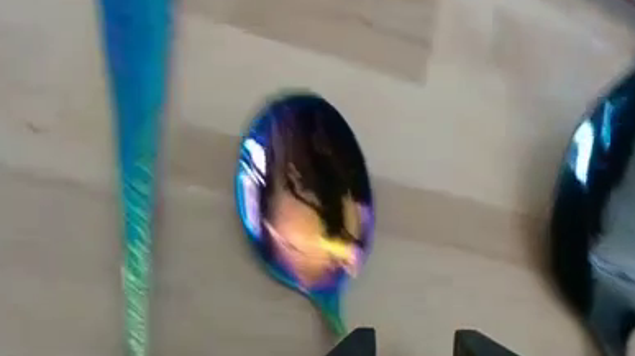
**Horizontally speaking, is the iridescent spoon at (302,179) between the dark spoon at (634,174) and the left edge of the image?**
Yes

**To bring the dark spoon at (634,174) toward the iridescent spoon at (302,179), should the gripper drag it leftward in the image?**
Yes

